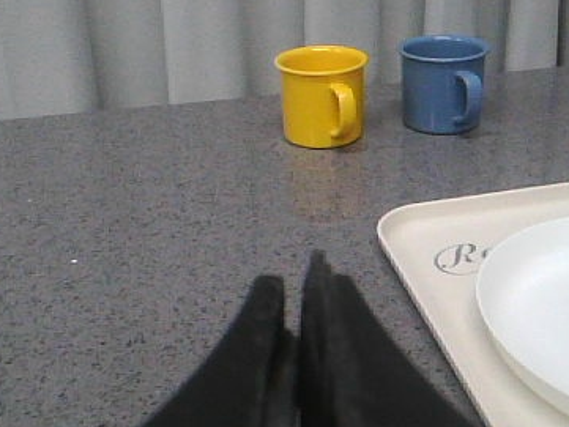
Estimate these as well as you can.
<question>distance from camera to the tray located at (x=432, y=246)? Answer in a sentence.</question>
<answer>It's 48.6 centimeters away.</answer>
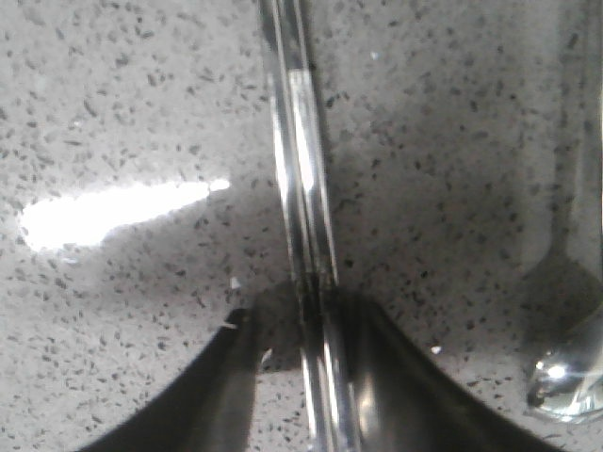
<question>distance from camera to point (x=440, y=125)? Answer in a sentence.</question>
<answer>It's 11.4 centimeters away.</answer>
